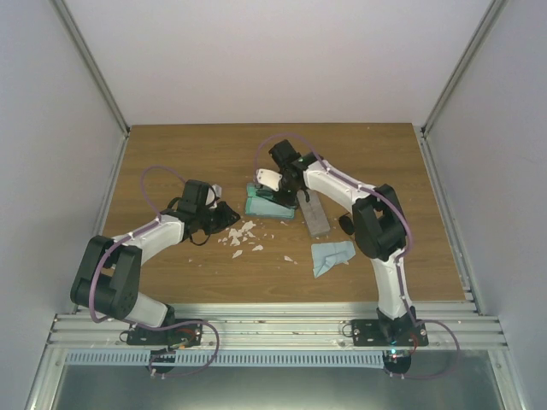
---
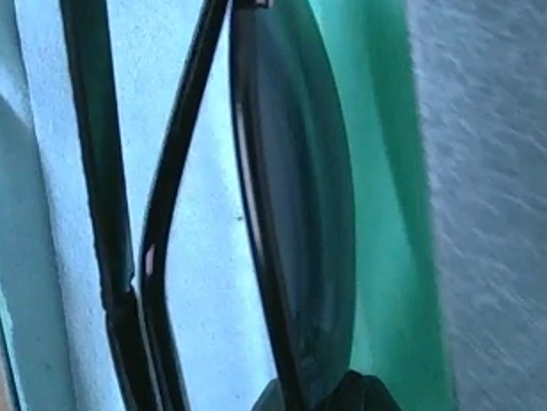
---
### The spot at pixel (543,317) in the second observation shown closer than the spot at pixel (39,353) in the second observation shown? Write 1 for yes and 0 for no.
1

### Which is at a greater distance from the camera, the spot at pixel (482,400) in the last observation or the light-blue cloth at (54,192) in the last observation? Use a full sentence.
From the camera's viewpoint, the farther of the spot at pixel (482,400) in the last observation and the light-blue cloth at (54,192) in the last observation is the light-blue cloth at (54,192) in the last observation.

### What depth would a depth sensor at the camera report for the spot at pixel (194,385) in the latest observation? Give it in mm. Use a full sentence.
From the lens, the spot at pixel (194,385) in the latest observation is about 146 mm away.

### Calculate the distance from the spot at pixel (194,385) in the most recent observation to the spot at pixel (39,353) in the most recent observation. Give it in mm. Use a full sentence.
The spot at pixel (194,385) in the most recent observation and the spot at pixel (39,353) in the most recent observation sit about 31 mm from each other.

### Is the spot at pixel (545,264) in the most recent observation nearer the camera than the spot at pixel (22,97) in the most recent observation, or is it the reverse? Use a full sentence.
For the spot at pixel (545,264) in the most recent observation versus the spot at pixel (22,97) in the most recent observation, closer to the camera is the spot at pixel (545,264) in the most recent observation.

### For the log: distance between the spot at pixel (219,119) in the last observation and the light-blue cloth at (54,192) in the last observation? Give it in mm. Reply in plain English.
Straight-line distance, the spot at pixel (219,119) in the last observation to the light-blue cloth at (54,192) in the last observation: 34 mm.

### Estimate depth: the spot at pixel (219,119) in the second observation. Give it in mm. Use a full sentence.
The spot at pixel (219,119) in the second observation appears at a camera distance of 137 mm.

